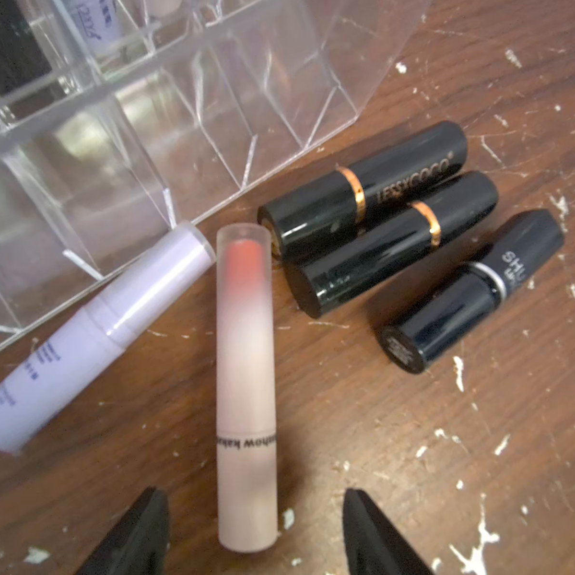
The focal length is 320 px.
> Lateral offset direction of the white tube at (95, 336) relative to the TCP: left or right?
Should be left.
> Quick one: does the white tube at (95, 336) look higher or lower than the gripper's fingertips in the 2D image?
The white tube at (95, 336) is higher in the 2D image.
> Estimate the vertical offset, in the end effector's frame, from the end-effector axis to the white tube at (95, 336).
You'd move 38 mm up.
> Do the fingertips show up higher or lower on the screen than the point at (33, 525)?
In the shot, the fingertips appear higher than the point at (33, 525).
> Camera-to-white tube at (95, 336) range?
The depth is 96 mm.
